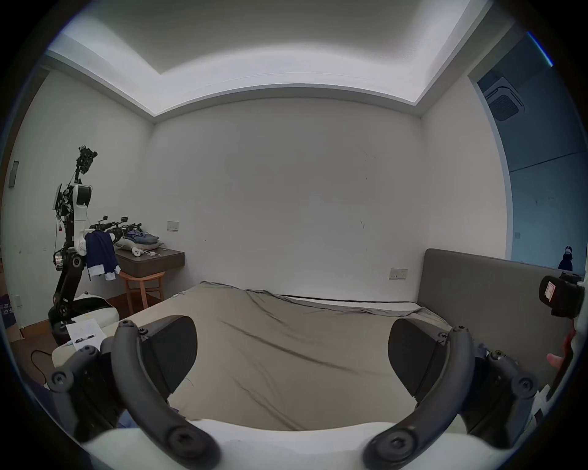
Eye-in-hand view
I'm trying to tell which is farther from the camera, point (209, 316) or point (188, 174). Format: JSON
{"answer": "point (188, 174)"}
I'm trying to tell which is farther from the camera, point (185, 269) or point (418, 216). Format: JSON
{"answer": "point (185, 269)"}
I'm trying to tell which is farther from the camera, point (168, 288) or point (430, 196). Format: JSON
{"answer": "point (168, 288)"}
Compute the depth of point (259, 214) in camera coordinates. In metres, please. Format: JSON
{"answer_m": 1.43}
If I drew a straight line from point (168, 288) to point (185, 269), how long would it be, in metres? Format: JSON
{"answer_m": 0.39}
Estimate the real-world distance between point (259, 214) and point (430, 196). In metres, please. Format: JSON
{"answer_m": 1.57}
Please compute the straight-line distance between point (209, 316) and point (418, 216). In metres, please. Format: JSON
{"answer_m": 1.79}
